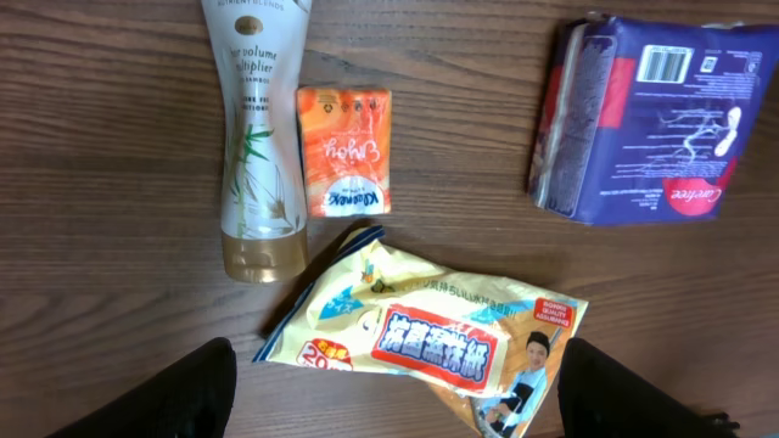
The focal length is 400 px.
If the gripper moves 9 centimeters in the direction it points, is it still short of the Pantene tube, or not?
=> yep
If the gripper moves 7.2 centimeters in the direction it points, is it still short of the orange sachet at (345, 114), or not?
=> yep
If the gripper moves 30 centimeters in the direction it points, is it still short of the snack bag at (396, 315), or not?
=> nope
